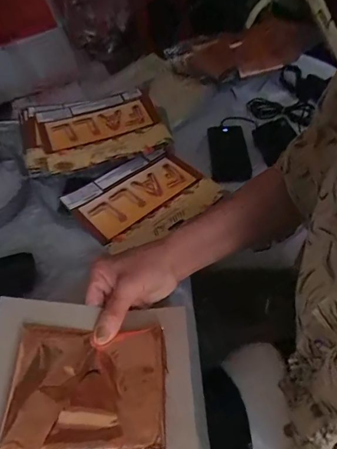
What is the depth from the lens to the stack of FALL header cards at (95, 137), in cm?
62.5
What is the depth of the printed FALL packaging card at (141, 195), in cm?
54.7
